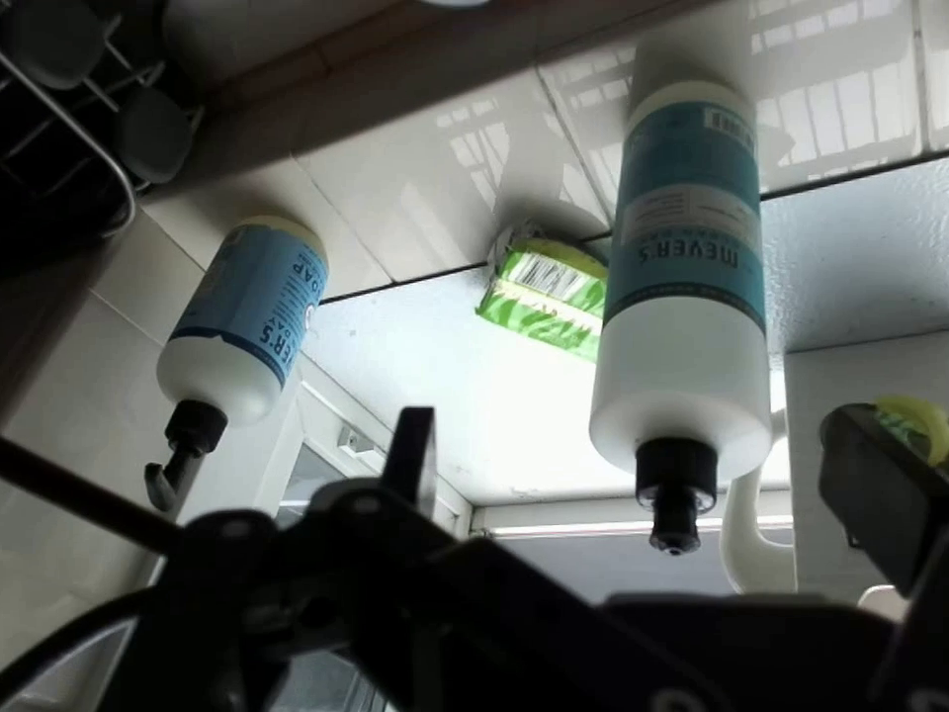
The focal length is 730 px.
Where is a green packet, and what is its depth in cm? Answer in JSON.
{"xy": [544, 300], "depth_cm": 42.7}
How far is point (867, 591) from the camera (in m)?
0.365
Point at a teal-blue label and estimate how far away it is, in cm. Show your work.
Pixel: (253, 303)
Opposite edges: (205, 275), (308, 318)
Apparent span = sqrt((308 - 205)^2 + (318 - 275)^2) = 112 px
True span ≈ 6.1 cm
Distance = focal length * true span / apparent span = 730 * 6.1 / 112 = 39.8 cm
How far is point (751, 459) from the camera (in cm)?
23.6
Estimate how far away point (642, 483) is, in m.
0.230
